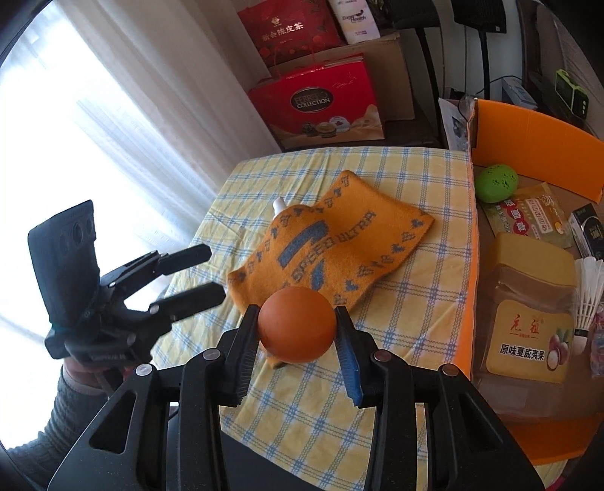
How much more depth does the spot at x=274, y=114 have than the orange towel near x=332, y=249, in inches? Just the number.
14.0
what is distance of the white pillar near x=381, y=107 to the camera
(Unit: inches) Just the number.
not in view
For this image, is the camera closer to the spot at x=221, y=132 or not, when compared with the spot at x=259, y=422? Return a boolean.
false
At which pixel can you see the orange ball, and how far away, in inches?
x=298, y=323, 3.7 in
Check: the spot at x=213, y=368 nearer than 6.2 in to camera? Return a boolean.
true
